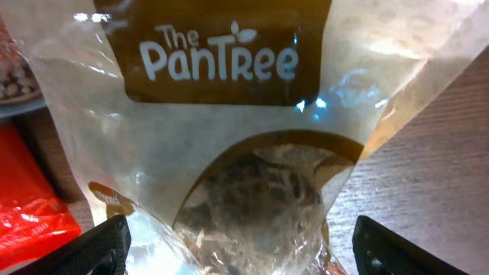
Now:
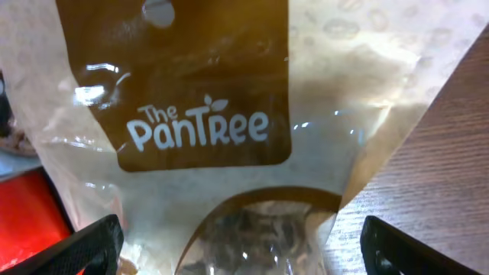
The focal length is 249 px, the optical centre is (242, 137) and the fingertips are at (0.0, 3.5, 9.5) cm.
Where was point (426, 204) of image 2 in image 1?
[415, 157]
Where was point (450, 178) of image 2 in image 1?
[440, 131]
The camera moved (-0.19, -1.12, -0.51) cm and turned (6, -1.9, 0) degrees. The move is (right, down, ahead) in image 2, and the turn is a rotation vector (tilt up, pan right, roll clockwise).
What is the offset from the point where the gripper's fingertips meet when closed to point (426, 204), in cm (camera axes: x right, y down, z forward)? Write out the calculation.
Same point in image 1: (415, 157)
Lens distortion: small
Without the rotation = (415, 157) rotated by (-6, 1.9, 0) degrees = (430, 184)
Parallax in y = 184 - 204 = -20 px
Pixels from centre = 184 - 137 = 47 px
Depth = (focal length * move down - pixels from centre * move ahead) / parallax = (249 * (-1.12) - 47 * (-0.51)) / (-20) = (-278.88 - (-23.97)) / (-20) = -254.91 / (-20) = 12.7 cm
Right of the camera ~ 9.5 cm
Down from the camera ~ 3.5 cm
Offset = (right, down, depth) - fingertips = (9.5, 3.5, 12.7) - (0.0, 3.5, 9.5) = (9.5, 0.0, 3.2) cm
Between the fingers? no
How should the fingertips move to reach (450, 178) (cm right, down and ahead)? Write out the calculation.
Same point in image 1: (440, 131)
Lens distortion: small
Without the rotation = (440, 131) rotated by (-6, 1.9, 0) degrees = (454, 157)
Parallax in y = 157 - 178 = -21 px
Pixels from centre = 157 - 137 = 20 px
Depth = (focal length * move down - pixels from centre * move ahead) / parallax = (249 * (-1.12) - 20 * (-0.51)) / (-21) = (-278.88 - (-10.2)) / (-21) = -268.68 / (-21) = 12.8 cm
Right of the camera = (x - centre x) * depth / focal length = (450 - 242) * 12.8 / 249 = 10.7 cm
Down from the camera = (y - centre y) * depth / focal length = (178 - 137) * 12.8 / 249 = 2.1 cm
Offset = (right, down, depth) - fingertips = (10.7, 2.1, 12.8) - (0.0, 3.5, 9.5) = (10.7, -1.4, 3.3) cm
Between the fingers? no
